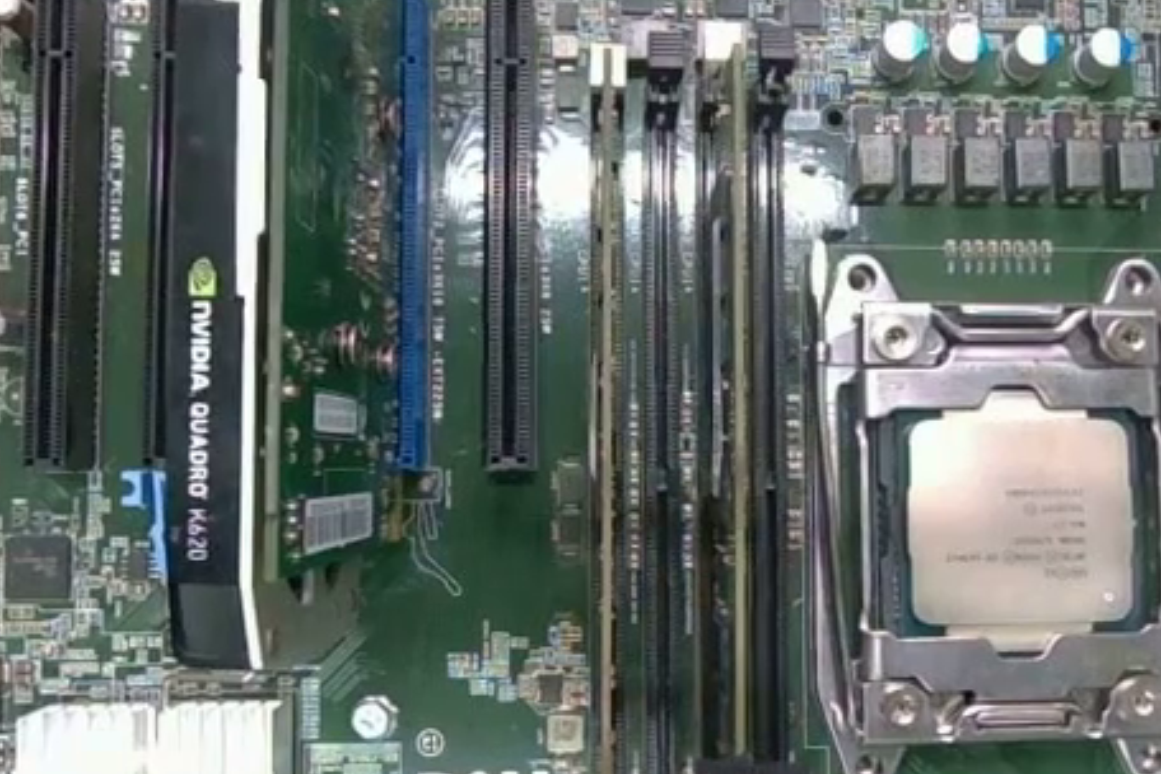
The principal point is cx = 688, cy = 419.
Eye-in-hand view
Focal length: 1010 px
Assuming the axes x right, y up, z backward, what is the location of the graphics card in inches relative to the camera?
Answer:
(-2.3, 0.5, -4.8)
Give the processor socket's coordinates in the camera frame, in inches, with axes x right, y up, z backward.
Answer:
(2.5, -0.7, -7.5)
